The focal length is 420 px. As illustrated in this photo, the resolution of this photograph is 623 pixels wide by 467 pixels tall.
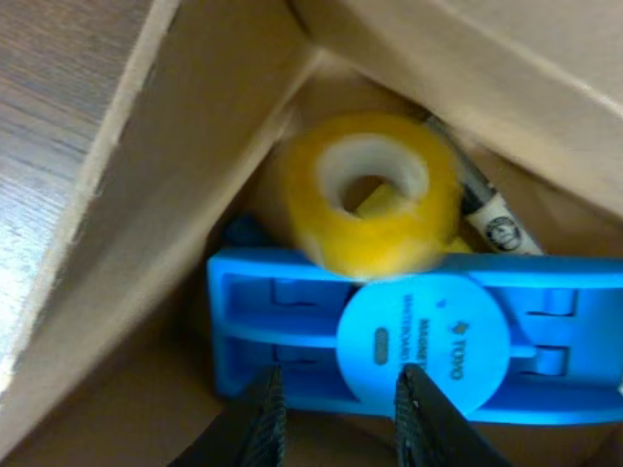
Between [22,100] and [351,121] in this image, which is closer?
[351,121]

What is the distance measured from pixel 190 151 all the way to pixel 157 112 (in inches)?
0.97

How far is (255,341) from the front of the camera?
15.1 cm

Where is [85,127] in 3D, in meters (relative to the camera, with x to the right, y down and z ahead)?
(-0.095, -0.045, 0.185)

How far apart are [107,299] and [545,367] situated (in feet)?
0.448

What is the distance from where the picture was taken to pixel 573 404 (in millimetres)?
131

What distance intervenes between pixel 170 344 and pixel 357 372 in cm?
8.3

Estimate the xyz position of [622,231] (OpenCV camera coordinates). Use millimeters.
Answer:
(117, -1, 149)

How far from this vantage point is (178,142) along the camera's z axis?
0.096 metres

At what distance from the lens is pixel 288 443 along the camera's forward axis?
0.156 metres

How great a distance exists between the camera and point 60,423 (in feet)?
0.396

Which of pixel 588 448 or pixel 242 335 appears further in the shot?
pixel 588 448

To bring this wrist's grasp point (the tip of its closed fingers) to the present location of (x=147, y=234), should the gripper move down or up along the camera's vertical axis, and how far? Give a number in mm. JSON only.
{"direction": "up", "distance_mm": 34}

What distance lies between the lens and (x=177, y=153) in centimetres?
9.8

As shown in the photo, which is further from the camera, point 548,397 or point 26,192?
point 26,192

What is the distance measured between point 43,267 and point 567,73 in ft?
0.315

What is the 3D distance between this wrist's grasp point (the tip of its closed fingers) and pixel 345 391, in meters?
0.051

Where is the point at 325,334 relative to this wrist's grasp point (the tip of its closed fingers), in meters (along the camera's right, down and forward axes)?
(-0.002, -0.001, 0.044)

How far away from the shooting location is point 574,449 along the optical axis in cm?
17.0

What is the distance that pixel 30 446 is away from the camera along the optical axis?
11.1 centimetres

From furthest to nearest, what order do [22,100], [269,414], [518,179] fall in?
[22,100]
[518,179]
[269,414]

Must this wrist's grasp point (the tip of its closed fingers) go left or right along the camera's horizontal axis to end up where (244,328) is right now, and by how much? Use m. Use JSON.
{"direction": "left", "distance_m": 0.029}

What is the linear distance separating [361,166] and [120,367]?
4.20 inches

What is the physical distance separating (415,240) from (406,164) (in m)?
0.025

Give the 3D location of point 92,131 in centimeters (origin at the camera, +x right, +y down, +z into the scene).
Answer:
(-9.2, -4.3, 18.5)

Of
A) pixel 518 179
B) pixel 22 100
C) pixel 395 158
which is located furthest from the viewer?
pixel 22 100

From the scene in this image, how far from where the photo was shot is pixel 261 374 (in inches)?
3.41
